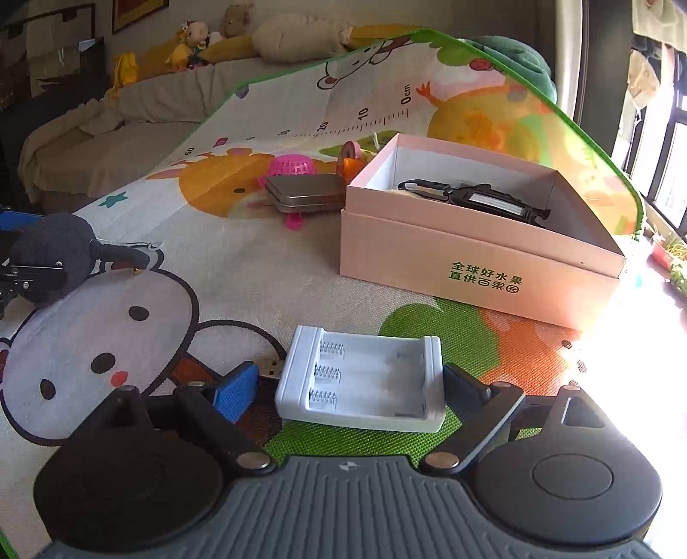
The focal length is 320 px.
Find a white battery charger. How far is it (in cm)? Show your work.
Position in the image: (365, 383)
Edge pixels: (281, 373), (443, 386)
Span in pixels = sqrt((443 - 281)**2 + (386 - 373)**2) = 163 px
Real span ~ 6.3 cm
Distance from the camera = focal length * real span / span in pixels = 320 * 6.3 / 163 = 12.4 cm
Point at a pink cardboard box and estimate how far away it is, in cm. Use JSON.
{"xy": [472, 267], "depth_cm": 19.0}
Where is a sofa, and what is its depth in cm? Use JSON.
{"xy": [107, 129], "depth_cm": 137.7}
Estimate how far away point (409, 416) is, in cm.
11.1
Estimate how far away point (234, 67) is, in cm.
108.9
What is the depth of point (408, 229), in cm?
18.9
